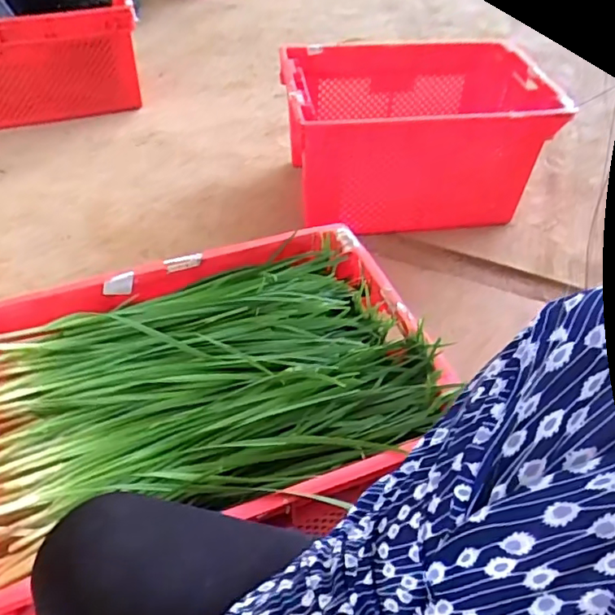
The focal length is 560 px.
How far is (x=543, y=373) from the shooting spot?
9.55 inches

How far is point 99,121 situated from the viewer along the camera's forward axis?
1.792 metres

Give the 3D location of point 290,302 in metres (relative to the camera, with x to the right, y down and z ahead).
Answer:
(-0.024, -0.007, 0.771)

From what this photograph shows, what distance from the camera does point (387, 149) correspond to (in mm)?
1191

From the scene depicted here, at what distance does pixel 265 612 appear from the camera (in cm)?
38.1

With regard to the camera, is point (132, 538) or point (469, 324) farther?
point (469, 324)

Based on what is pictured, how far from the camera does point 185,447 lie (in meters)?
0.628

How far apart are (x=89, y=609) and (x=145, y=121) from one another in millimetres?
1668

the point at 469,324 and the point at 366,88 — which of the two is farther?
the point at 366,88

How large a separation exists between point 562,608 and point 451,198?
1.177 metres

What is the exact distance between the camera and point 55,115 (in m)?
1.795

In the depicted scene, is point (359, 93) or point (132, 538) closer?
point (132, 538)

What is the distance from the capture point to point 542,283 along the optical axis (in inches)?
49.18

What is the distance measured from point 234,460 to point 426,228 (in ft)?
2.982

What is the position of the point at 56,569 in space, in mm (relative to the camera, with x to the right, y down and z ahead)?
(-184, 192, 412)

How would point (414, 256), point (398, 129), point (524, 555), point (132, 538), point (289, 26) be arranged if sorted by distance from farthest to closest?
point (289, 26)
point (414, 256)
point (398, 129)
point (132, 538)
point (524, 555)

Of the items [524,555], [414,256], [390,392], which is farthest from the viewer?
[414,256]

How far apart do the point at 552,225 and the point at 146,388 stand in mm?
1113

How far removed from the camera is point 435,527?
0.291 meters

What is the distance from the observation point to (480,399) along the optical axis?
0.278 meters

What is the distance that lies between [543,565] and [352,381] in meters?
0.444

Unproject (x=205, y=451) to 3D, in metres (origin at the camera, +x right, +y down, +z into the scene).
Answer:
(-0.113, 0.159, 0.624)

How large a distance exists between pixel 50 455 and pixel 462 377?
0.740 m
